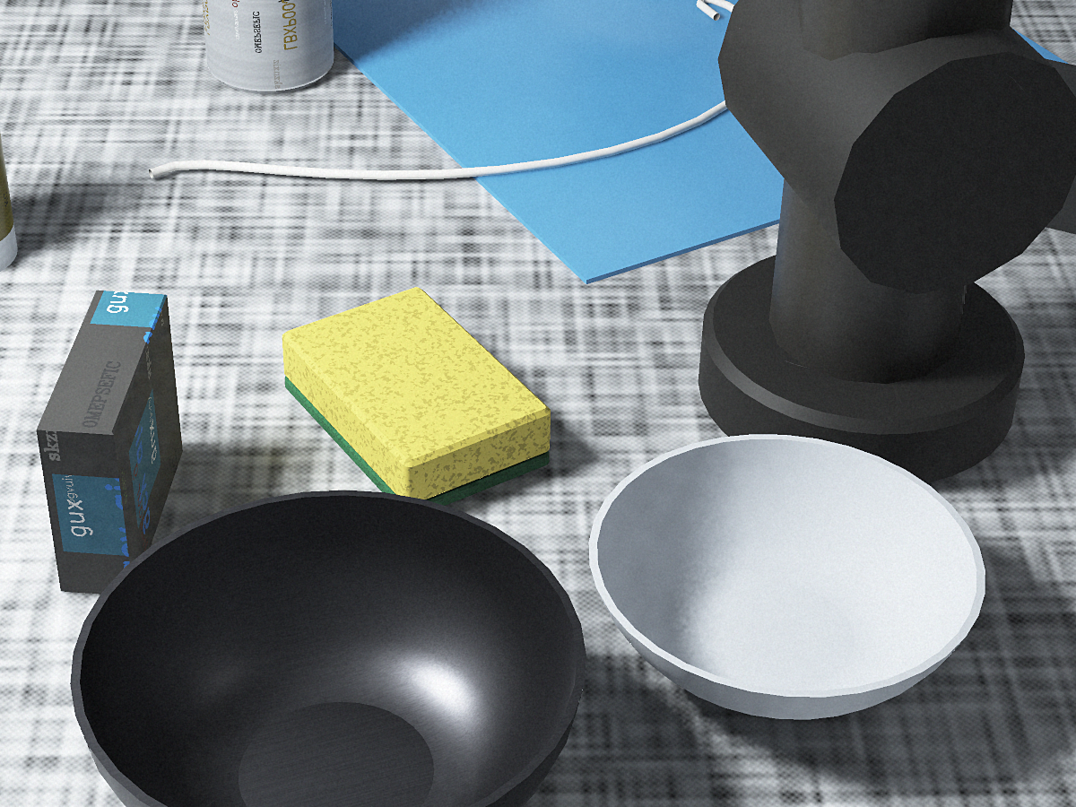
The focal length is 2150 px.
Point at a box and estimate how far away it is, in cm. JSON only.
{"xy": [110, 438], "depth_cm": 75.7}
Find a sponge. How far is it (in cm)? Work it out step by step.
Pixel: (416, 399)
Opposite edges: (353, 460), (475, 339)
Size in pixels = √((475 - 353)² + (460 - 339)²) = 172 px
Physical size ≈ 7.3 cm
Depth = focal length · physical size / size in pixels = 2150 · 7.3 / 172 = 91.2 cm
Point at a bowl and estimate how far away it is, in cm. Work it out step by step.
Pixel: (785, 574)
Opposite edges: (593, 576), (984, 576)
Size in pixels = 984 - 593 = 391 px
Physical size ≈ 13.8 cm
Depth = focal length · physical size / size in pixels = 2150 · 13.8 / 391 = 75.9 cm
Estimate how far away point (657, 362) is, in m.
0.928
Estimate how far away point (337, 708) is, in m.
0.754
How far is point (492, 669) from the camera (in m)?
0.748
